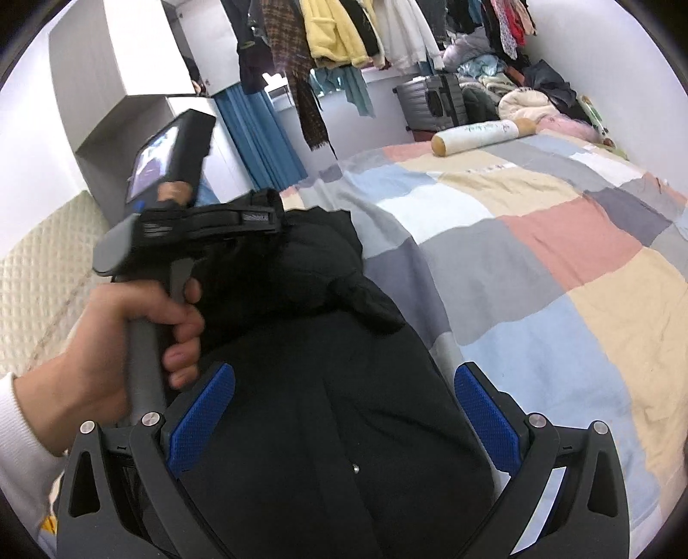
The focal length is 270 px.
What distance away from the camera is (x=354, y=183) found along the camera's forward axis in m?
0.634

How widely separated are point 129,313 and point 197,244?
0.194 ft

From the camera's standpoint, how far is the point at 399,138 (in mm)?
1998

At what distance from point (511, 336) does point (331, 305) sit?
0.179 m

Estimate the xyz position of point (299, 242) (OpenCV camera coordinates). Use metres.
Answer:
(-0.049, -0.050, 0.295)

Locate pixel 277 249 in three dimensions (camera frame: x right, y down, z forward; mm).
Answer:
(-69, -40, 280)

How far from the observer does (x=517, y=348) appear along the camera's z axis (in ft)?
0.624

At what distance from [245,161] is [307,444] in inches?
85.08

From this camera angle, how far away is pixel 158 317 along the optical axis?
13.2 cm

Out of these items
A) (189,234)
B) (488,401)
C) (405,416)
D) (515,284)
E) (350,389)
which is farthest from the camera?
(515,284)

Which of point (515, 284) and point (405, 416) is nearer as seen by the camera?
point (405, 416)

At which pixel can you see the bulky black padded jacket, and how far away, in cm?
[327,413], 19.1 cm

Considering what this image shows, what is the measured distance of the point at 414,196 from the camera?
47.3 centimetres

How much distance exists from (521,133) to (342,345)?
34.17 inches

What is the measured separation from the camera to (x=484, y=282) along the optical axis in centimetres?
26.1

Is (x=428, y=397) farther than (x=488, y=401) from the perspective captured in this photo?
Yes

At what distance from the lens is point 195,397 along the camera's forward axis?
0.080m

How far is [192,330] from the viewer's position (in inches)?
6.19

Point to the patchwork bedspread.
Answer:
(538, 241)
